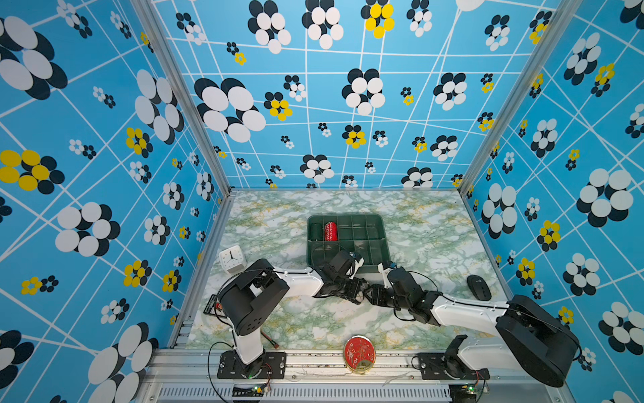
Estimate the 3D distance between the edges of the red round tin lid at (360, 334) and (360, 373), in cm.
10.2
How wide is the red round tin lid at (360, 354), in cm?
9.7
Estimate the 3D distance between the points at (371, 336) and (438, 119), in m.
0.846
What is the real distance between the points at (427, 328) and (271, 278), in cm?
59.5
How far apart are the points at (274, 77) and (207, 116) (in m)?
0.323
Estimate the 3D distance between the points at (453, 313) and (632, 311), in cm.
41.1
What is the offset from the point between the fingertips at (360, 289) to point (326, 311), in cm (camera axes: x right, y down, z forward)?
-12.1, 6.3, -3.7
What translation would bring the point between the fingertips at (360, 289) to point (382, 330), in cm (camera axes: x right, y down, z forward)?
6.5, 11.0, -7.5
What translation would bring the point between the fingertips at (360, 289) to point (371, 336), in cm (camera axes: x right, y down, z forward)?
2.5, 12.3, -8.7
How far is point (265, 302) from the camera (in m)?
0.473
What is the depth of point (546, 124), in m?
0.788
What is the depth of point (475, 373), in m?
0.734
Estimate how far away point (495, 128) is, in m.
0.972
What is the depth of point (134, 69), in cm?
68.1
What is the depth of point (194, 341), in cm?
80.0
